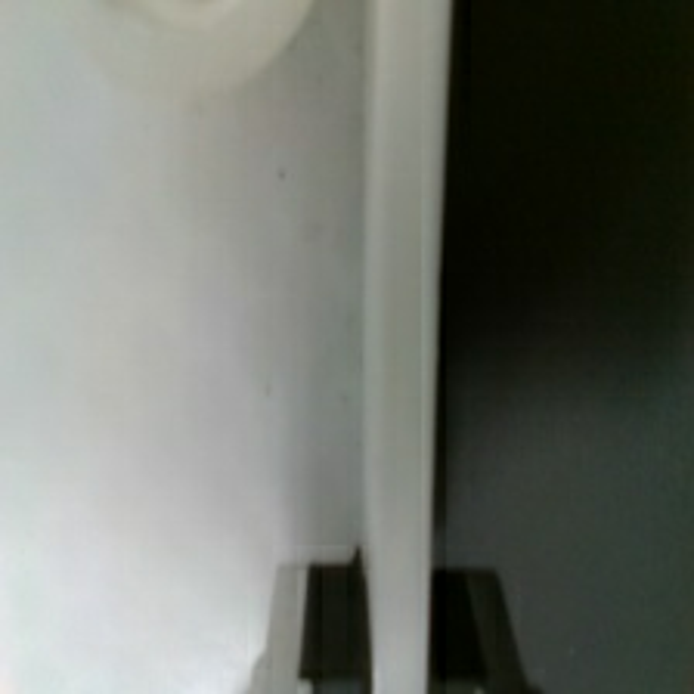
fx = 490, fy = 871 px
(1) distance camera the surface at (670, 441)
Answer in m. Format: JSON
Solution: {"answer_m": 0.106}
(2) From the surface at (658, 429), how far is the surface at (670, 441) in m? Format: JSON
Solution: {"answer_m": 0.003}
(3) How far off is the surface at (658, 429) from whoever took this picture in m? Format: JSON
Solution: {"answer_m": 0.106}
